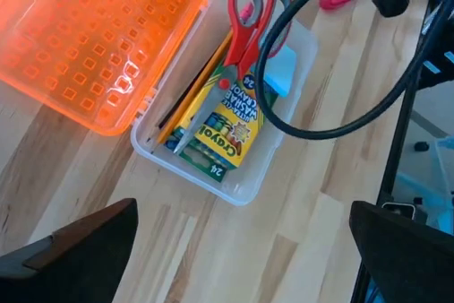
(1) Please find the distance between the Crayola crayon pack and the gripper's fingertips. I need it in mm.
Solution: Around 176 mm.
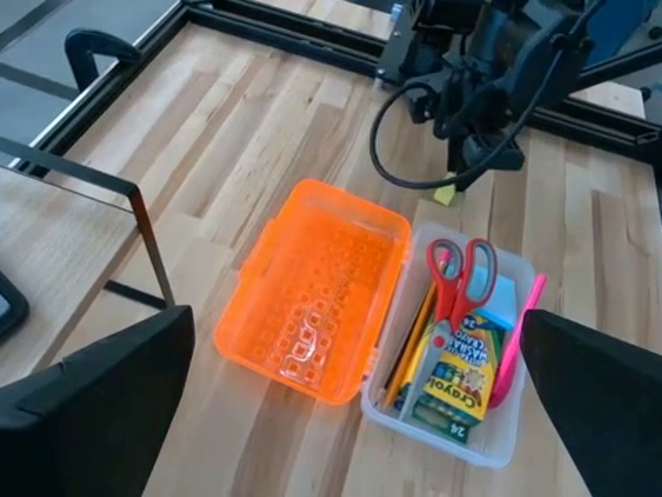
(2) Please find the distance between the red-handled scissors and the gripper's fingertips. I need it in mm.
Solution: Around 338 mm.
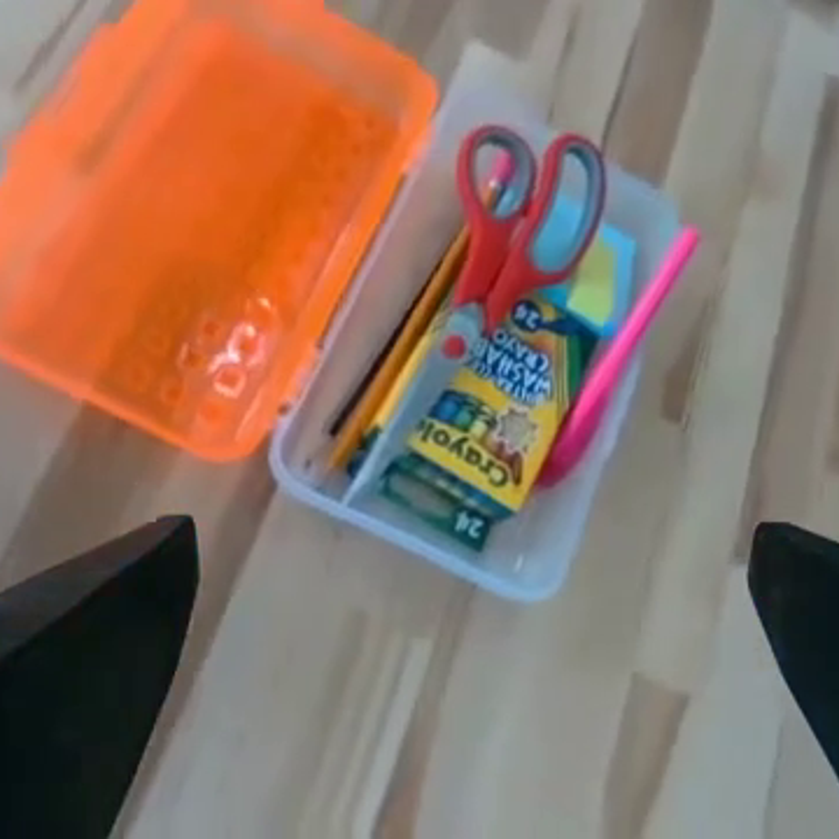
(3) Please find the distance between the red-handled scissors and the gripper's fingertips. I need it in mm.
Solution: Around 243 mm.
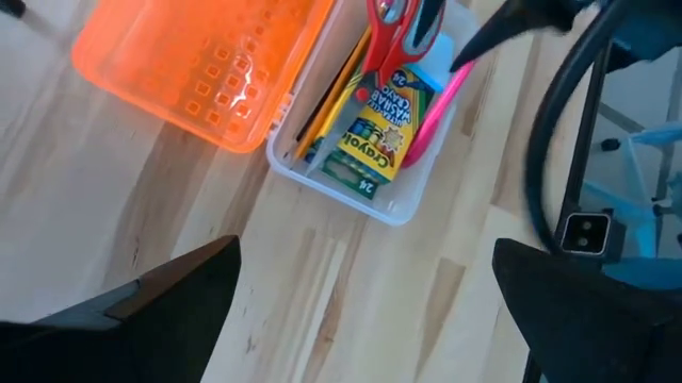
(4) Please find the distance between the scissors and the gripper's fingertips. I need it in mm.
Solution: Around 223 mm.
